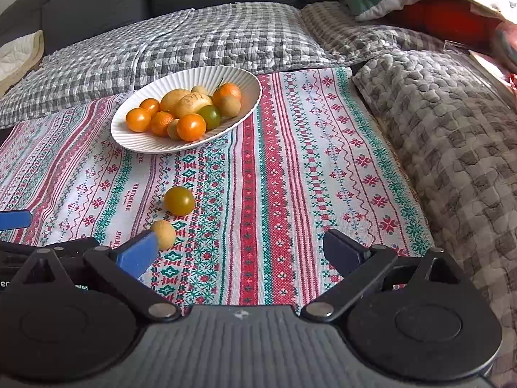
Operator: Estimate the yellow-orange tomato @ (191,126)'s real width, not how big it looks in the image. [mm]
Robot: The yellow-orange tomato @ (191,126): about 33 millimeters.
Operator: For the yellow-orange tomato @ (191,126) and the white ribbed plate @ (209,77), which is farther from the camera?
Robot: It would be the white ribbed plate.
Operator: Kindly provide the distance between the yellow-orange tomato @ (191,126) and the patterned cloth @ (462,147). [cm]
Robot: Close to 29.0 centimeters.
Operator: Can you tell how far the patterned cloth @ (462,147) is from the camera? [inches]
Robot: It's 7.7 inches away.
